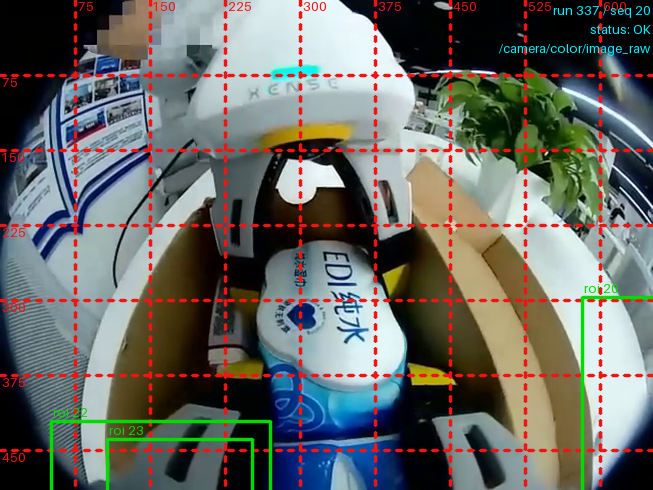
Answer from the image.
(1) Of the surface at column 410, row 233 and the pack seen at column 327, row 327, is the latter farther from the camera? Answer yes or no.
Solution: no
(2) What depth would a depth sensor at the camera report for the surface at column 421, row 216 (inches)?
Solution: 5.4 inches
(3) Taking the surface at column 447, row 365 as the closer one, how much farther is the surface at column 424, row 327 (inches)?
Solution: 1.0 inches
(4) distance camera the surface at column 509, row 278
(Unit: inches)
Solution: 6.9 inches
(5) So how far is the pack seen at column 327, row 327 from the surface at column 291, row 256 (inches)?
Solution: 2.2 inches
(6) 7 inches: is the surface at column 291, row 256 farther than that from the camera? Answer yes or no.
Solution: no
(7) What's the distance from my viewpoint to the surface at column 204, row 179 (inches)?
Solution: 16.1 inches
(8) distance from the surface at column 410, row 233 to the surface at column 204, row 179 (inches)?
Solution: 19.2 inches
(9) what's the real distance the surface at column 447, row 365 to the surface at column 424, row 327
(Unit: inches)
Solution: 1.1 inches
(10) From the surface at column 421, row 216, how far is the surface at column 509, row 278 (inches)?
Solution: 5.6 inches
